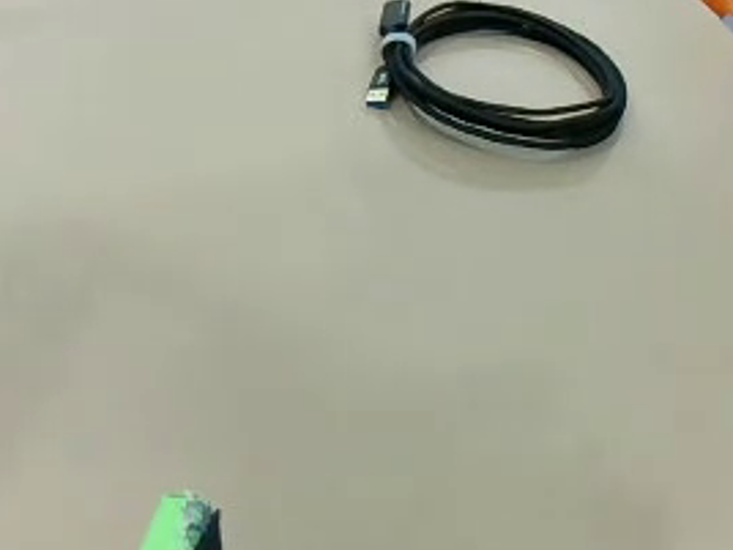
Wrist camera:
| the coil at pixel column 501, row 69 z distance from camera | 60.3 centimeters |
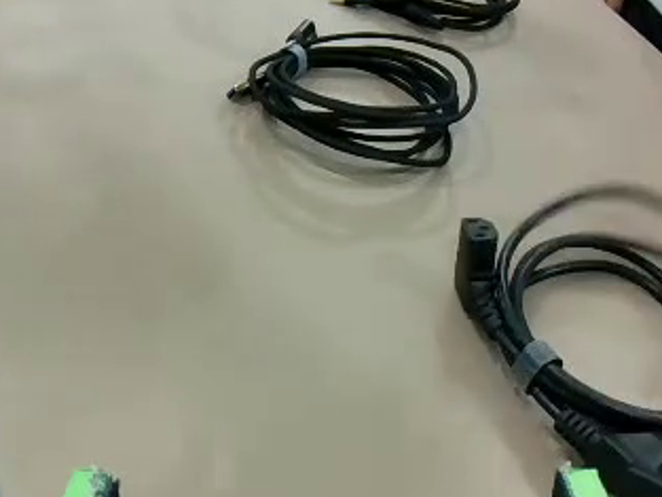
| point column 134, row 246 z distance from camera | 37.7 centimeters |
